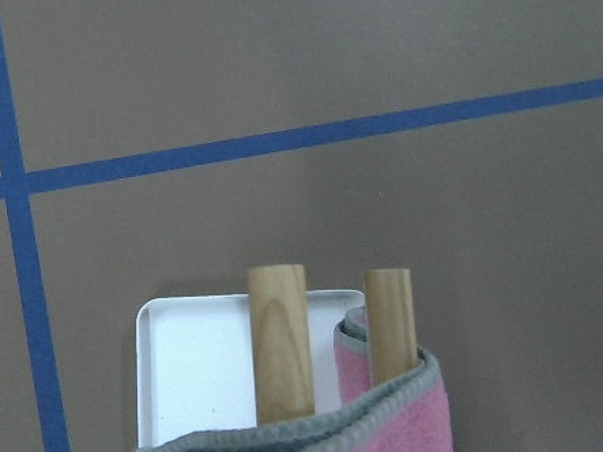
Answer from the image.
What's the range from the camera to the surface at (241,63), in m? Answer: It's about 0.308 m away.
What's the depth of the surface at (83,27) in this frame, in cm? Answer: It's 29.2 cm away.
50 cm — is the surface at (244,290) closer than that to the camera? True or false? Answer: true
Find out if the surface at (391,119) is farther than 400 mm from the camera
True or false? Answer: false
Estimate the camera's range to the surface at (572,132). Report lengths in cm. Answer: The surface at (572,132) sits about 34.6 cm away.
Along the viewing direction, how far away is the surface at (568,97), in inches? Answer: Its depth is about 13.7 in.
